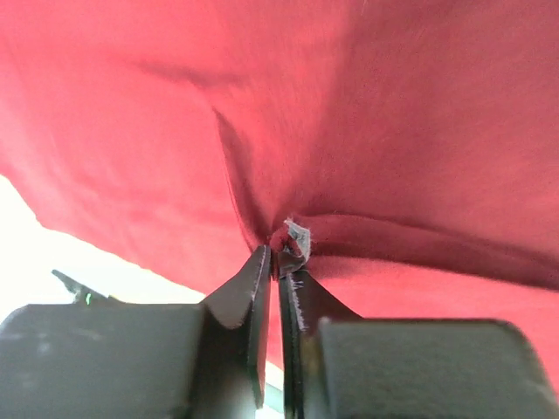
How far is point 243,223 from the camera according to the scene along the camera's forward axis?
0.670 ft

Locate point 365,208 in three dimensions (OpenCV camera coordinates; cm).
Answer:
(4.1, 0.0, 16.5)

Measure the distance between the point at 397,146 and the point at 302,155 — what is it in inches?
1.69

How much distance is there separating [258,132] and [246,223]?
0.058m

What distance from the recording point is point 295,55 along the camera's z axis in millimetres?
138

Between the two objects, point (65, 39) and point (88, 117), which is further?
point (88, 117)

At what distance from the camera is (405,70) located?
0.408ft

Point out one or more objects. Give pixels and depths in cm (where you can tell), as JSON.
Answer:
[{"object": "small white label", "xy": [298, 236]}, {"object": "cloth", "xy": [393, 105], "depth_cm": 13.4}]

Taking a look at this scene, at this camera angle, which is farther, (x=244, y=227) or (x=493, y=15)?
(x=244, y=227)

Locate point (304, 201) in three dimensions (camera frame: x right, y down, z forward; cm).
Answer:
(1.2, -0.4, 17.5)

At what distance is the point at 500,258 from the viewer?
0.152 meters

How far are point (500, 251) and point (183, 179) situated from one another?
0.177 meters

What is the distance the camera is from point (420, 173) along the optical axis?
146mm

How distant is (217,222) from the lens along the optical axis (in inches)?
8.69

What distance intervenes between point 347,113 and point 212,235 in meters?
0.129

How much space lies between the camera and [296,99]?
0.149m

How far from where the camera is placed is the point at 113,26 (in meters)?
0.172

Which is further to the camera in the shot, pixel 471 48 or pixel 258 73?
pixel 258 73
